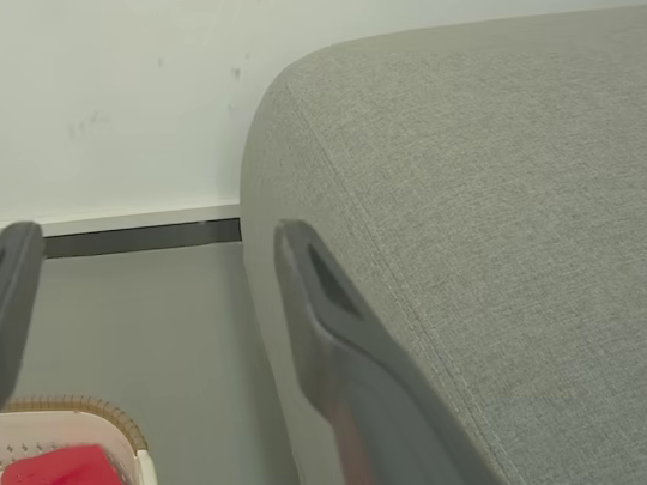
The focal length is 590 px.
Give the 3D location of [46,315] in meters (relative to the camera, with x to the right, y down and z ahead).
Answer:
(-0.351, 0.096, 0.702)

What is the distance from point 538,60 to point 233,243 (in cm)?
47.1

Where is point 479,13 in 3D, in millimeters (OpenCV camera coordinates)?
(175, -264, 723)

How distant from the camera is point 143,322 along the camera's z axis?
2.325ft

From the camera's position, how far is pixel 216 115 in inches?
28.28

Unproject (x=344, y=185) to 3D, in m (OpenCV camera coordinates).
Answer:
(0.013, -0.038, 0.399)

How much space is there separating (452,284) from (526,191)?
73 millimetres

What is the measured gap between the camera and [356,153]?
0.411 meters

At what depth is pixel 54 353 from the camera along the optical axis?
0.661 metres

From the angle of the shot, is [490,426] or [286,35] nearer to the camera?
[490,426]

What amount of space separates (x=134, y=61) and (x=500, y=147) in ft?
1.460

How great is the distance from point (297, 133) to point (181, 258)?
0.391 meters

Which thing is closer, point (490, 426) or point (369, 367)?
point (369, 367)

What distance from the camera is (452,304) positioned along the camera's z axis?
1.023 ft

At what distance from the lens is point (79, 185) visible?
727mm

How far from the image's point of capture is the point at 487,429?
27.2 cm

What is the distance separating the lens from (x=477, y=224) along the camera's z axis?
0.340 m

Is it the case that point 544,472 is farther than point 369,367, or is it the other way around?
point 544,472

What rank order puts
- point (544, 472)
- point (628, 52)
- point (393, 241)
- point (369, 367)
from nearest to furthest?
point (369, 367)
point (544, 472)
point (393, 241)
point (628, 52)

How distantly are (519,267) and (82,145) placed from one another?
56.3 centimetres

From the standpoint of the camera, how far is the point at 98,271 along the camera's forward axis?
773mm

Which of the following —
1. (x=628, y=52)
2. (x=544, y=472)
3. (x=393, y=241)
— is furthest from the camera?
(x=628, y=52)

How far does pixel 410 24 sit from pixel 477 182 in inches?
16.22
